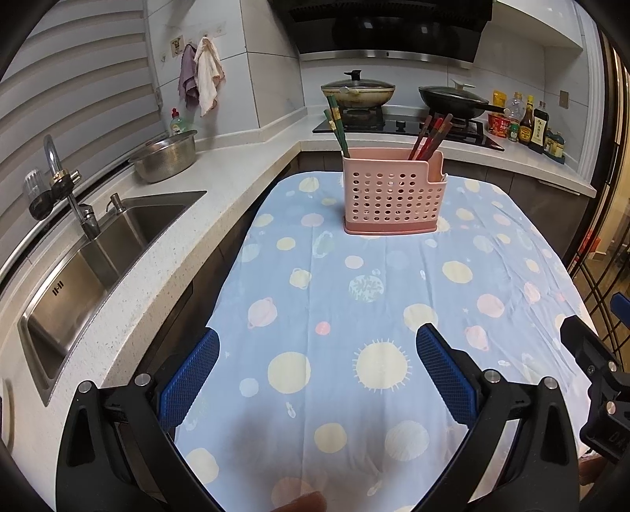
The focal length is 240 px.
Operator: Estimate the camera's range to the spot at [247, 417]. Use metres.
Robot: ~0.217 metres.
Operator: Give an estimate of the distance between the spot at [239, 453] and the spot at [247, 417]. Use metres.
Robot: ~0.045 metres.
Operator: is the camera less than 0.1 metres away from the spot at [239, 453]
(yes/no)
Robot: No.
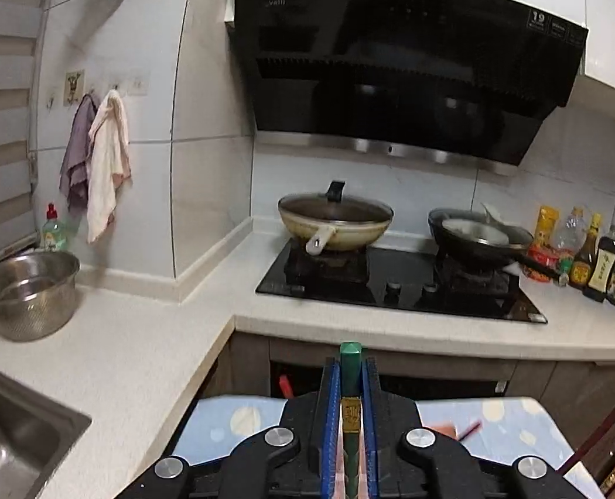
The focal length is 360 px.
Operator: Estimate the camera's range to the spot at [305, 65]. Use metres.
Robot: ~0.901 metres.
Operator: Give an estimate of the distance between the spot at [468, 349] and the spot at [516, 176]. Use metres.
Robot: ~0.746 metres.
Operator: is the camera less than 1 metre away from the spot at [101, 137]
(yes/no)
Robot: Yes.
